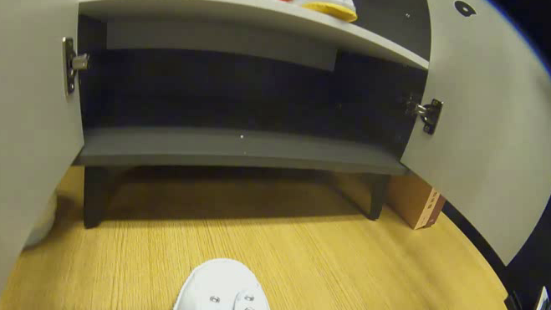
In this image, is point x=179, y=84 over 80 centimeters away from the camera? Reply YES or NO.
NO
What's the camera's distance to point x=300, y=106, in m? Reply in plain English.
The camera sees point x=300, y=106 at a depth of 0.594 meters.
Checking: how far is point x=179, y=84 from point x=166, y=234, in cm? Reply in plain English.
Measured point to point, point x=179, y=84 and point x=166, y=234 are 35.3 centimeters apart.
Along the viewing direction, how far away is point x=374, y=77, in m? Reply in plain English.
The distance from the camera to point x=374, y=77 is 0.508 meters.
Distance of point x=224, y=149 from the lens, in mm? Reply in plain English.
The camera sees point x=224, y=149 at a depth of 304 millimeters.
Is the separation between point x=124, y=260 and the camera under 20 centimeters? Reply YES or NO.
NO
